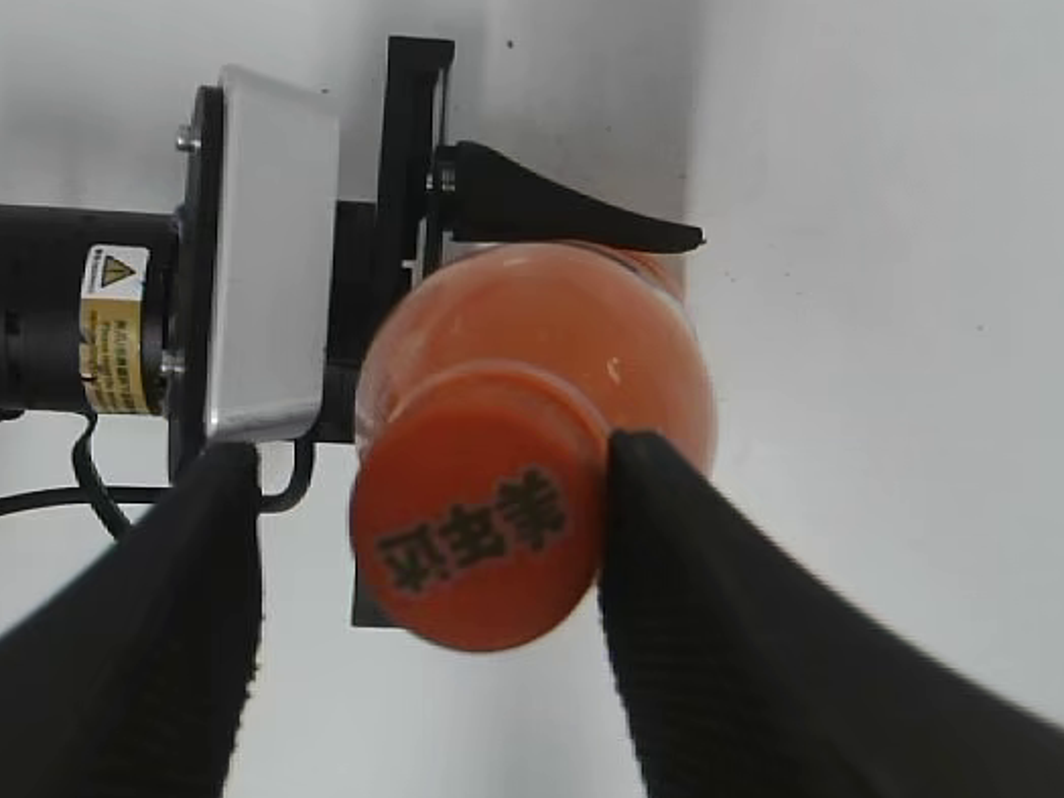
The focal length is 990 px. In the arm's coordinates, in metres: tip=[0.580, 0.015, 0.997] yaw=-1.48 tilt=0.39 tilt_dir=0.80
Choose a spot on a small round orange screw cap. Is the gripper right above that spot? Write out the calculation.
Small round orange screw cap: pixel (478, 535)
Going straight down, the gripper lands at: (435, 518)
Error right in the picture ≈ 0.007 m
Error up in the picture ≈ 0.002 m
Picture right, in the arm's axes = (cos(yaw), sin(yaw)) = (cos(-1.48), sin(-1.48)) = (0.091, -0.996)
Picture up, in the arm's axes = (-sin(yaw), cos(yaw)) = (0.996, 0.091)
Move = error right × picture right + error up × picture up = 0.007 × (0.091, -0.996) + 0.002 × (0.996, 0.091) = (0.003, -0.007) m
New position = tip + move = (0.580, 0.015) + (0.003, -0.007) = (0.583, 0.008) m
Length of the move = √(0.003² + (-0.007)²) = 0.008 m
Lined up (within 0.02 m)? 0.008 < 0.02, so yes
